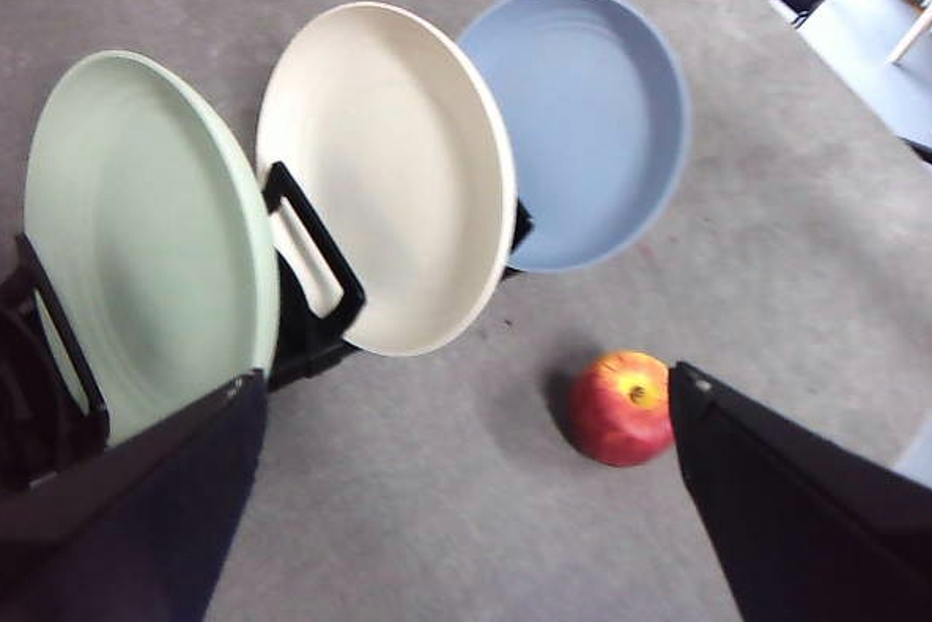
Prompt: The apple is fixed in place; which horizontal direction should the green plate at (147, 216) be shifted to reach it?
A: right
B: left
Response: A

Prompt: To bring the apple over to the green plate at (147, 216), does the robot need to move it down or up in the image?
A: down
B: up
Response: B

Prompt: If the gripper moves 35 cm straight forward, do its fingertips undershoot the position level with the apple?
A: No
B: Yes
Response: A

